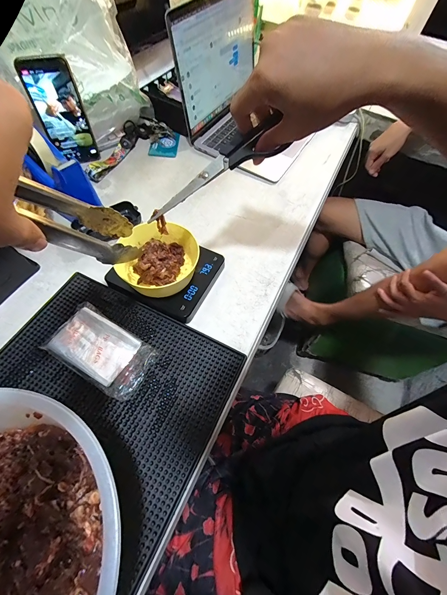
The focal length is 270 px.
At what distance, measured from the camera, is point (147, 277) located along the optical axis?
380 mm

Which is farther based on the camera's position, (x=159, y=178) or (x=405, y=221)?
(x=405, y=221)

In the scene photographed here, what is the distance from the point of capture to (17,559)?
23.3cm

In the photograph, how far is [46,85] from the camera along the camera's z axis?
0.445 m

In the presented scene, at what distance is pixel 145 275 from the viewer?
38.9 cm

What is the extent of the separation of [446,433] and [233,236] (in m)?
0.382

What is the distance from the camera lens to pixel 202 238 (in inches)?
18.83

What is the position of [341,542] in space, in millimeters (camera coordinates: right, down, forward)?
(102, 212, 230)

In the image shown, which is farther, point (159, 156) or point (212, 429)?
point (159, 156)

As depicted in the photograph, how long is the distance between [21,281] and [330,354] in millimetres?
1017

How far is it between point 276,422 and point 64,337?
0.372 metres

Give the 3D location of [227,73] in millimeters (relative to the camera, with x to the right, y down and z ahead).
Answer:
(9, -517, 614)

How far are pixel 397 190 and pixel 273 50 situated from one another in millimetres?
748

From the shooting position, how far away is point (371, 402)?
1076mm

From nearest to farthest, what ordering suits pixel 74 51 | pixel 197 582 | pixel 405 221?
1. pixel 197 582
2. pixel 74 51
3. pixel 405 221

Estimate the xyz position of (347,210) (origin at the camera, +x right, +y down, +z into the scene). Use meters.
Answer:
(0.390, -0.274, 0.835)

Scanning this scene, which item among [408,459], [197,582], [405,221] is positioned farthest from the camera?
[405,221]

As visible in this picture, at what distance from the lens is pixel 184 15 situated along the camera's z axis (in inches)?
18.05

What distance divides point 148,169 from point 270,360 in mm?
872

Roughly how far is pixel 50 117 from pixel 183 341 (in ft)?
1.544

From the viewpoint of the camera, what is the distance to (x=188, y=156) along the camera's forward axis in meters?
0.593

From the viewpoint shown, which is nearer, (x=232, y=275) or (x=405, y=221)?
(x=232, y=275)

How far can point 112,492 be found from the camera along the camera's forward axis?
199 mm
